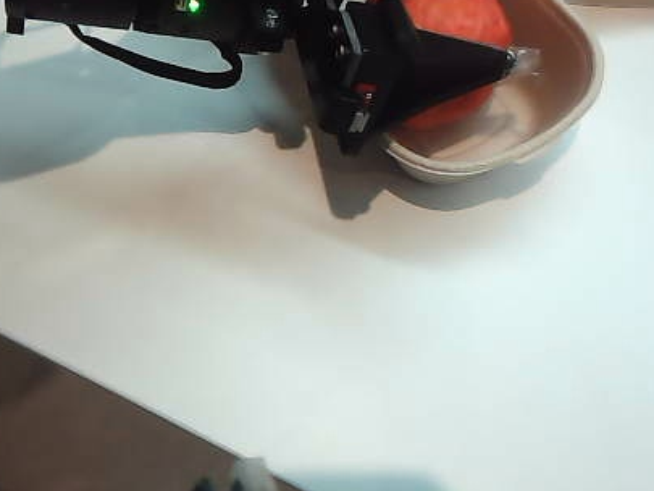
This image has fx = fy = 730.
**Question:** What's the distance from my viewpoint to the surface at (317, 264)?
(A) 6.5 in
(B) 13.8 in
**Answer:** (B)

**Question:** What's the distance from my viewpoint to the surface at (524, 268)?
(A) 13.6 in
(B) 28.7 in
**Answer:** (A)

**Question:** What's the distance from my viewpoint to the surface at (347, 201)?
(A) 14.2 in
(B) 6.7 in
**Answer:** (A)

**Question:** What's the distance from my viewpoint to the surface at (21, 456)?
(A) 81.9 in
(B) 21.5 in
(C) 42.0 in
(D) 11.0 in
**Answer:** (C)

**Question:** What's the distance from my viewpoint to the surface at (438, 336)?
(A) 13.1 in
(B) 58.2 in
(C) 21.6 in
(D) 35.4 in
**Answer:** (A)

